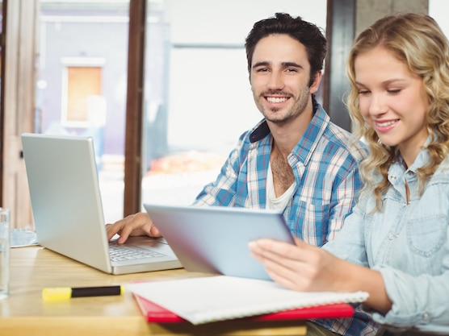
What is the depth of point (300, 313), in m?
0.952
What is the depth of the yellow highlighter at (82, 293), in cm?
109.6
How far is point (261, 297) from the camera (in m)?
0.985
